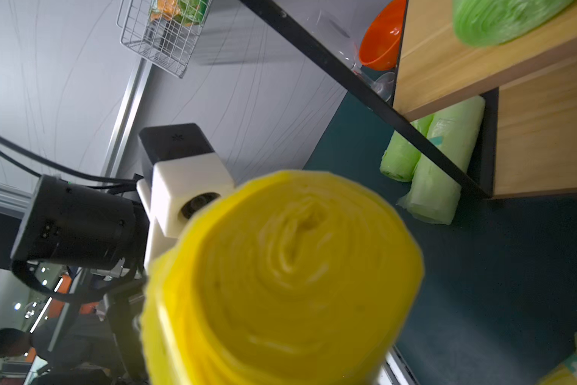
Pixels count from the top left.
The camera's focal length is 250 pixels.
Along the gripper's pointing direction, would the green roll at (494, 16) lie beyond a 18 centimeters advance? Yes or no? no
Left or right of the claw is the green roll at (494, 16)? right
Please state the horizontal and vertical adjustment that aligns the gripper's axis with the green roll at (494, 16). right: 10.4 centimeters, up: 11.2 centimeters
